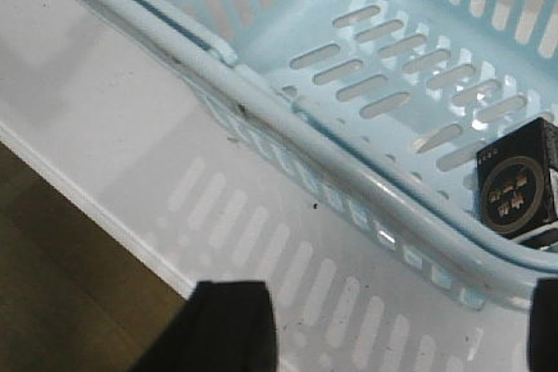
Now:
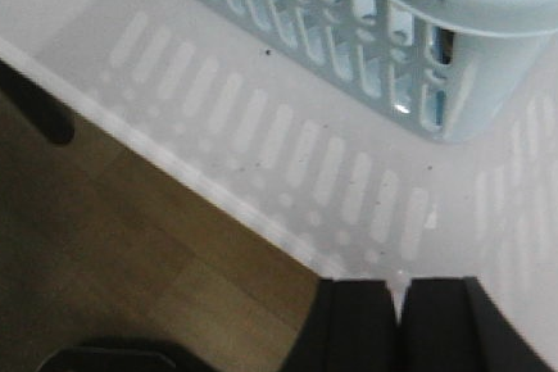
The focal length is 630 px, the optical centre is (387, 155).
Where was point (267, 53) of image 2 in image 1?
[314, 206]
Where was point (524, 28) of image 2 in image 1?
out of view
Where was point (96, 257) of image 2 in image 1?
[132, 318]
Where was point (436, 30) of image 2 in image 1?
hidden
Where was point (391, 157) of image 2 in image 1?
[429, 321]
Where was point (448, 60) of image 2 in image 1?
hidden
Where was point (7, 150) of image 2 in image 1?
[55, 207]
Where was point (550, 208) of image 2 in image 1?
out of view
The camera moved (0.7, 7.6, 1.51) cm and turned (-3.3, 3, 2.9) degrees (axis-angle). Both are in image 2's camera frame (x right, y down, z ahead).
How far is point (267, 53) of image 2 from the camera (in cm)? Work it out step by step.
In image 1: (314, 206)
Lens distortion: small
With the camera's turn undone = (314, 206) rotated by (3.3, -3, -2.9) degrees = (282, 174)
Disparity in y = 174 - 53 = 121 px
Pixels from centre = 174 - 155 = 19 px
Depth = (focal length * move down - pixels from centre * move ahead) / disparity = (630 * 7.6 - 19 * 1.51) / 121 = (4788 - 28.69) / 121 = 4759.31 / 121 = 39.3 cm
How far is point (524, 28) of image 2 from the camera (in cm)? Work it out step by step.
In image 1: out of view, so can't triangulate
Estimated depth ≈ 20.0 cm
